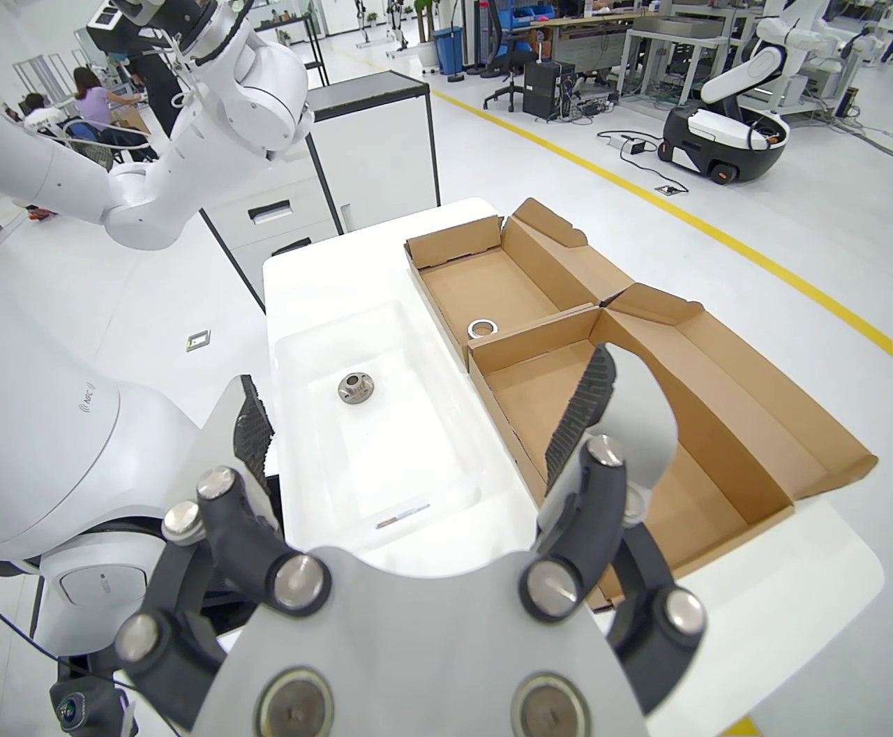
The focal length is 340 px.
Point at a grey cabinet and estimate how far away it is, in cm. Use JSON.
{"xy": [363, 139], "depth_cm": 98.1}
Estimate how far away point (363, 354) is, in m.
0.58
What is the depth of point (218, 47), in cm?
32.1
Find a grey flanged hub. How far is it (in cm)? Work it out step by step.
Position in the image: (355, 386)
Edges: (343, 401), (368, 375)
Size in the image = √((368 - 343)² + (401 - 375)²) = 36 px
Physical size ≈ 5.4 cm
Depth = focal length × physical size / size in the image = 340 × 5.4 / 36 = 51.0 cm
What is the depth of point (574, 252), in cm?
78.6
